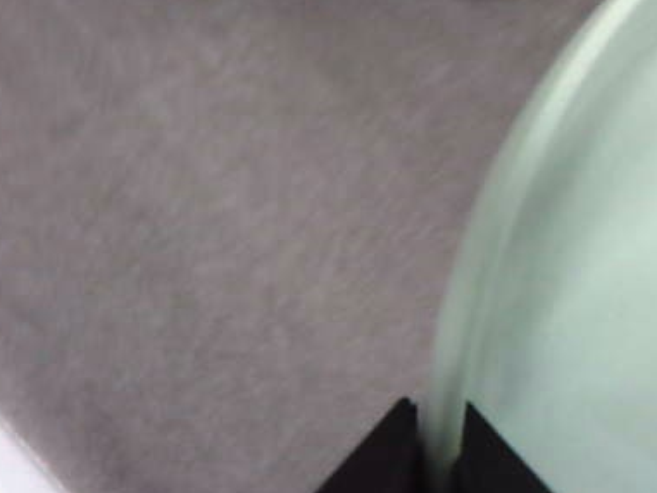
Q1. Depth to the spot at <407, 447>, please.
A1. 10.6 centimetres

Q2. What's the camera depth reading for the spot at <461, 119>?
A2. 32.3 centimetres

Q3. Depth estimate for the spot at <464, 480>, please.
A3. 9.6 centimetres

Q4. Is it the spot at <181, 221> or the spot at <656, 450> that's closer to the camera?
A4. the spot at <656, 450>

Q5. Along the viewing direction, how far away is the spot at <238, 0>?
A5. 32.7 centimetres

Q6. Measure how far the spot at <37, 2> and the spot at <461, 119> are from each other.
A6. 17.3 centimetres

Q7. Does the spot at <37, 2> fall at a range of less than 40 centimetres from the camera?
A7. yes

